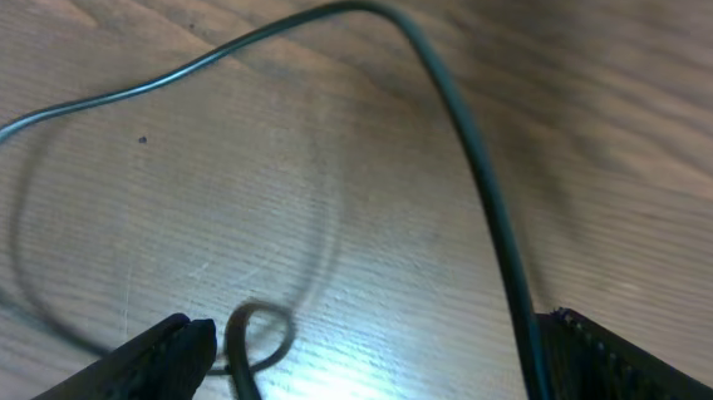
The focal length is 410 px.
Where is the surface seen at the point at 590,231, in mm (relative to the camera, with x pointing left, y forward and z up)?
(-116, 197, -16)

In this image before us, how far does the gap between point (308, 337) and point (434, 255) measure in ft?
0.246

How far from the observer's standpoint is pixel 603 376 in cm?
6.9

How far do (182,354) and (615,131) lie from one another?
0.681ft

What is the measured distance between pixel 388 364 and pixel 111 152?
0.173 metres

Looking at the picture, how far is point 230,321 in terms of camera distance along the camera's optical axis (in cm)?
20.5

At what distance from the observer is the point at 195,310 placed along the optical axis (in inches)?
8.08

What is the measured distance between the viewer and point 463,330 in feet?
0.659

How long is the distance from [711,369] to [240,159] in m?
0.257

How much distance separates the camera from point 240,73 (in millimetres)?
200

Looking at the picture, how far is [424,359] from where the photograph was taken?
202 millimetres

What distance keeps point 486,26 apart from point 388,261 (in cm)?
12.5

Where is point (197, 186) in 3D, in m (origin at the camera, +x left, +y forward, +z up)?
(0.078, 0.203, 0.007)

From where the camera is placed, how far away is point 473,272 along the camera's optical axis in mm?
200

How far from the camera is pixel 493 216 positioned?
0.651 ft

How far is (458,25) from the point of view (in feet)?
0.642

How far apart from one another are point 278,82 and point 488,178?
114mm

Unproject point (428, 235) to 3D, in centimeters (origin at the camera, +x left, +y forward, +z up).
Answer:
(-3.6, 20.0, -1.7)
